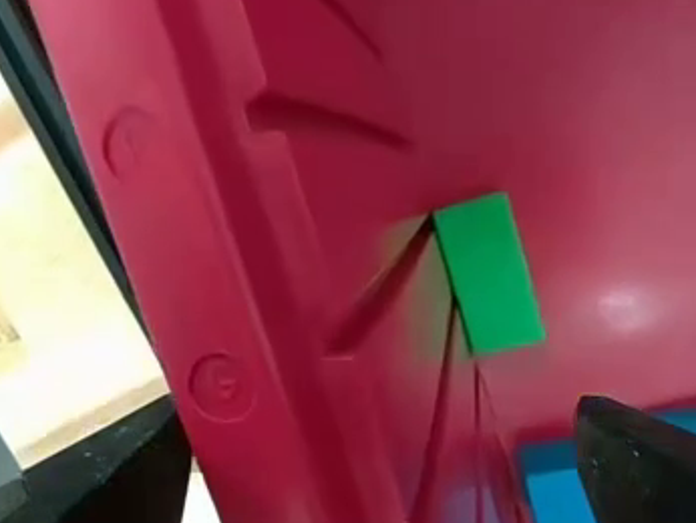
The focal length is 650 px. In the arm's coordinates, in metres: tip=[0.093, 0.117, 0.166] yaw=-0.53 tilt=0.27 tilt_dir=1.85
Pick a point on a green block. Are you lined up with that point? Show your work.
Green block: pixel (485, 272)
Spot straight below the gripper: (431, 286)
Gap right in the picture ≈ 0.022 m
Gap up in the picture ≈ 0.008 m
Picture right, in the arm's axes = (cos(yaw), sin(yaw)) = (cos(-0.53), sin(-0.53)) = (0.863, -0.506)
Picture up, in the arm's axes = (-sin(yaw), cos(yaw)) = (0.506, 0.863)
Move = gap right × picture right + gap up × picture up = 0.022 × (0.863, -0.506) + 0.008 × (0.506, 0.863) = (0.023, -0.004) m
Goal = tip + move = (0.093, 0.117) + (0.023, -0.004) = (0.116, 0.113) m
Length of the move = √(0.023² + (-0.004)²) = 0.023 m
Lined up (within 0.02 m)? 0.023 ≥ 0.02, so no
